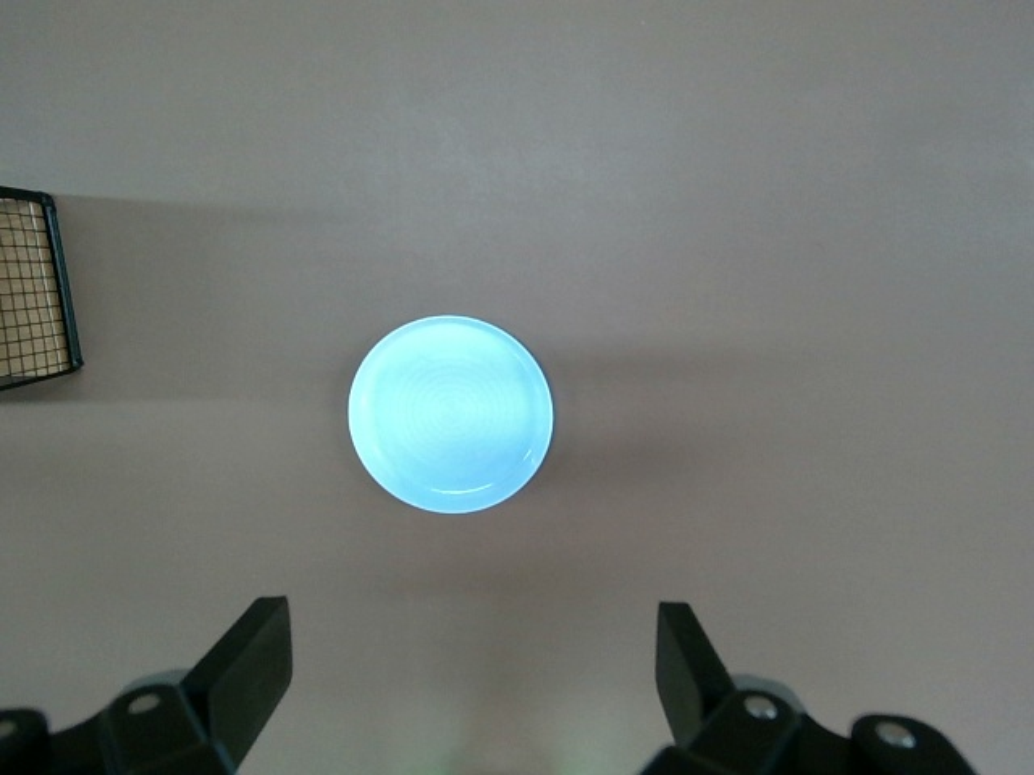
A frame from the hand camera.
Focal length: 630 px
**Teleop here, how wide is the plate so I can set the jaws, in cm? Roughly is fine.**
19 centimeters

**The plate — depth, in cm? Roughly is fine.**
58 centimeters

